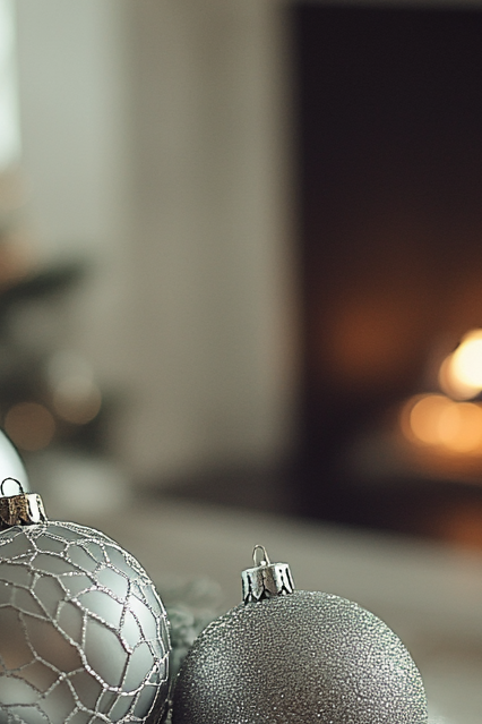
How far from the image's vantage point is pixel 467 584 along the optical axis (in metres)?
2.43

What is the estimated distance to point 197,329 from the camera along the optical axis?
2897mm

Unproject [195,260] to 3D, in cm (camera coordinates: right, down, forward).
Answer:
(-9, -19, 285)

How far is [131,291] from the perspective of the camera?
2.79 m

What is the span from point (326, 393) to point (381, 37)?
2.25 ft

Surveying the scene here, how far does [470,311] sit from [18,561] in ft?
7.07

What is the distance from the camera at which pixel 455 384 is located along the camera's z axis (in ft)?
8.79

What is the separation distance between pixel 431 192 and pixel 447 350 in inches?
11.2

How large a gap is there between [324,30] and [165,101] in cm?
31

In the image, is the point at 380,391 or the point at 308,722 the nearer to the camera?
the point at 308,722

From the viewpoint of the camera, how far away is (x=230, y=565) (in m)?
2.59

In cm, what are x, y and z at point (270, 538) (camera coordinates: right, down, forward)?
(5, 29, 259)

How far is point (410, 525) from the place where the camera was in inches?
101

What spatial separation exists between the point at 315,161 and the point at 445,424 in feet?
1.73

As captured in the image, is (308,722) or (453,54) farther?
(453,54)

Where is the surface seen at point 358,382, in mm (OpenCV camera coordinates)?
(219, 37, 2863)

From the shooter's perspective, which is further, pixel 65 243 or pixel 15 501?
pixel 65 243

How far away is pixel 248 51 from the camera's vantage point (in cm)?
275

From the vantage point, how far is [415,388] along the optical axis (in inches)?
110

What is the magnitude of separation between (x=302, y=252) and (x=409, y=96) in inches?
14.3

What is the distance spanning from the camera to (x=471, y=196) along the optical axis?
2.65 meters
